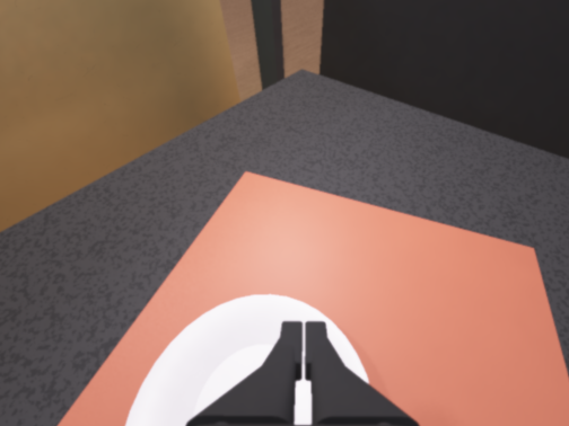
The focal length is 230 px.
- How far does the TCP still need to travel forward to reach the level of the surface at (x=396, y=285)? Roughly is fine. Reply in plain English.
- Approx. 9 centimetres.
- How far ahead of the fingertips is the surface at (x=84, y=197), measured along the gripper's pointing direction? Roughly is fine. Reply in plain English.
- Looks like 16 centimetres.
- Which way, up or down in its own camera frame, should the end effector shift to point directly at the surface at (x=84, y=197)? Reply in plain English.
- Go up to aim at the surface at (x=84, y=197).
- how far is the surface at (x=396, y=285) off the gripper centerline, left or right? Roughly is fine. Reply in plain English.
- Roughly 8 centimetres to the right for the surface at (x=396, y=285).
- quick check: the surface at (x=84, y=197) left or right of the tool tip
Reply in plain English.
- Left, judging by the image.
